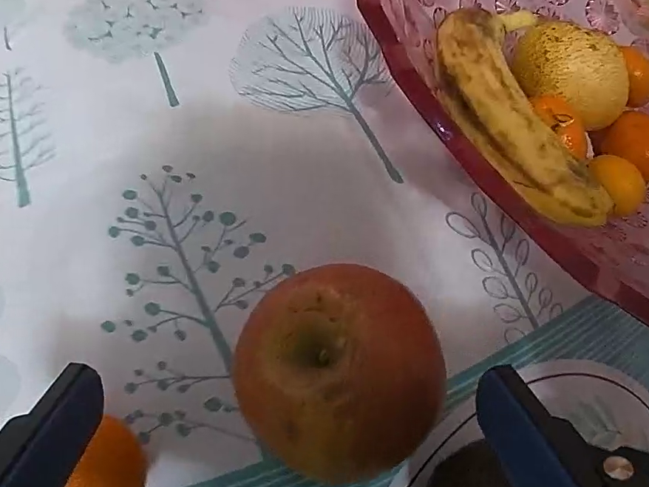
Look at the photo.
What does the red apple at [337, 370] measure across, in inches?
Approximately 2.4 in.
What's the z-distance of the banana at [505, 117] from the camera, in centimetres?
Approximately 16.3 cm.
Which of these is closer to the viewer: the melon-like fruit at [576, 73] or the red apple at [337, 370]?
The red apple.
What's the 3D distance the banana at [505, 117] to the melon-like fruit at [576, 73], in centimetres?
Approximately 6.9 cm.
